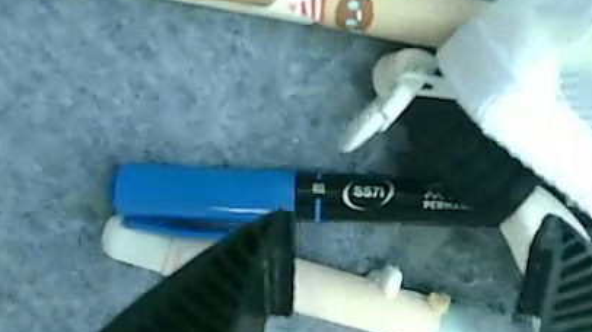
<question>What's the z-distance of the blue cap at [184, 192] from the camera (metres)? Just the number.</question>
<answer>0.143</answer>
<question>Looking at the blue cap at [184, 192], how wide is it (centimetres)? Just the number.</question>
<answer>1.1</answer>
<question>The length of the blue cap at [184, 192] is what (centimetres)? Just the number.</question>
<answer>3.9</answer>
